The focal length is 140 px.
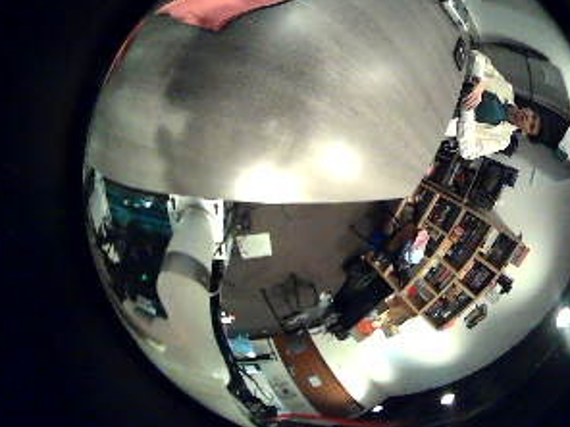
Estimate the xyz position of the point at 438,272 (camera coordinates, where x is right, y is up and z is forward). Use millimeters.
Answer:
(1702, -871, 1062)

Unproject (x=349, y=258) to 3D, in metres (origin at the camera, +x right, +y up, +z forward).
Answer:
(0.883, -0.697, 1.966)

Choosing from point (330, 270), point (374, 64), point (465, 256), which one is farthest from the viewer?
point (330, 270)

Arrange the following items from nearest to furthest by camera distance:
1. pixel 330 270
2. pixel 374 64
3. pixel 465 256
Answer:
pixel 374 64, pixel 465 256, pixel 330 270

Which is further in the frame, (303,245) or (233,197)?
(303,245)

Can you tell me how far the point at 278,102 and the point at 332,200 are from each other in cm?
19.5

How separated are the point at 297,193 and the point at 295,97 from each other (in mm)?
151

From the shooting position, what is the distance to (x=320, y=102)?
0.16 meters

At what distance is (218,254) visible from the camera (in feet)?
1.29

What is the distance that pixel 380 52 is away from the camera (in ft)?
0.35

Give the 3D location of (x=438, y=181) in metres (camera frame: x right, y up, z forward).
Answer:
(1.866, 0.313, 1.085)

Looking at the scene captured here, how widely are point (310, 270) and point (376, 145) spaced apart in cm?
187.3

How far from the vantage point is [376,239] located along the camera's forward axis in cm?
173.1

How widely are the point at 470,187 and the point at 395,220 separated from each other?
1.08 metres

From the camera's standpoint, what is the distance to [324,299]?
7.869ft

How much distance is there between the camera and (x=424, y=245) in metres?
0.93

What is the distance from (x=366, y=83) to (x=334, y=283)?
265.3cm

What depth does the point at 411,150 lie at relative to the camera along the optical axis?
0.23 metres

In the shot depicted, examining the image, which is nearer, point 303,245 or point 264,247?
point 264,247

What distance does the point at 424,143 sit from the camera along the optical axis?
0.730 ft

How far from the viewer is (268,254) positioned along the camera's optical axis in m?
1.48

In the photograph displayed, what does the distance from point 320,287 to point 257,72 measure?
2.57 m

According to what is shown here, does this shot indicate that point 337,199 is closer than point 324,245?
Yes
